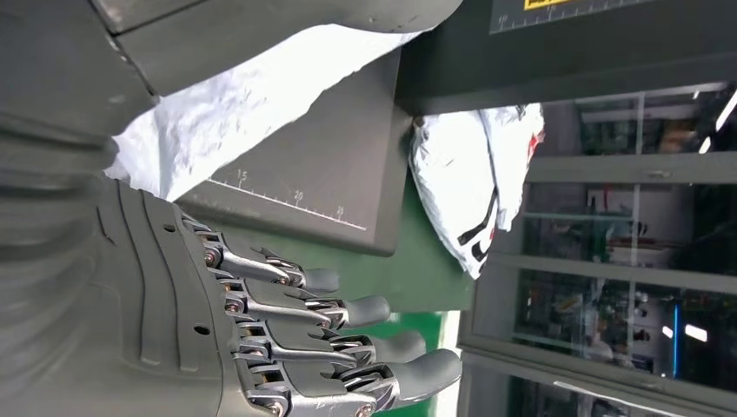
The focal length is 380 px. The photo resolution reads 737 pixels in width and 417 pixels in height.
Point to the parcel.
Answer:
[253, 96]

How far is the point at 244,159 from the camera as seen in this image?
0.22 meters
